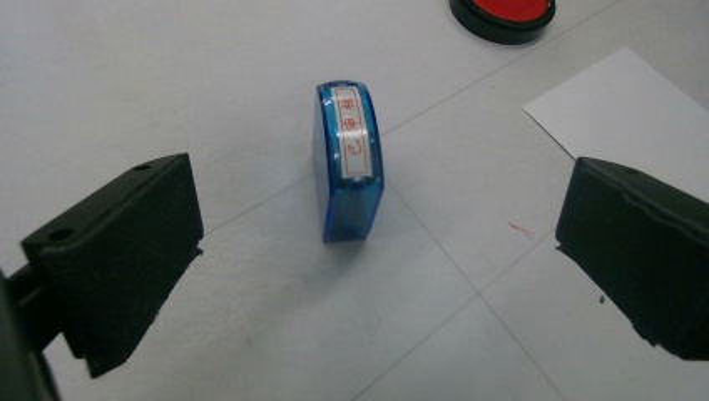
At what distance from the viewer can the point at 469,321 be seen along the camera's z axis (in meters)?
0.158

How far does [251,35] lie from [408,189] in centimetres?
13.1

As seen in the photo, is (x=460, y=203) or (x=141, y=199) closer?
(x=141, y=199)

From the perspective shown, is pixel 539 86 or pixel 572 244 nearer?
pixel 572 244

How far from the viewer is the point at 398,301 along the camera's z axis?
0.521ft

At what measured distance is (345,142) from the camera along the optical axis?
12.6cm

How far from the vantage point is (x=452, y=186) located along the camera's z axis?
186 millimetres

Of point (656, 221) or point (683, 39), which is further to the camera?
point (683, 39)

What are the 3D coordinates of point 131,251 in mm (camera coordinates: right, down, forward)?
(-41, 9, 67)

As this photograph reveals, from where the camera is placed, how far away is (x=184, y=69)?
0.198 m

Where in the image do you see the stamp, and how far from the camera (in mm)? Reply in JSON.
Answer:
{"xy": [348, 159], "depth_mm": 123}

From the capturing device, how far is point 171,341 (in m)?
0.142

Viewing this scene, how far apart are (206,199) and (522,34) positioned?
21.2cm

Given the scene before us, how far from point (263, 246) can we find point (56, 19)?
0.180 metres

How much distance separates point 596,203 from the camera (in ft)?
0.254

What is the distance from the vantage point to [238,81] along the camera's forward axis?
199mm

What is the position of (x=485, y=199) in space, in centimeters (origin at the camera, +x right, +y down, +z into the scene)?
(6.7, -0.1, 18.5)

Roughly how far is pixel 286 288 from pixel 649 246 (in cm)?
12.6
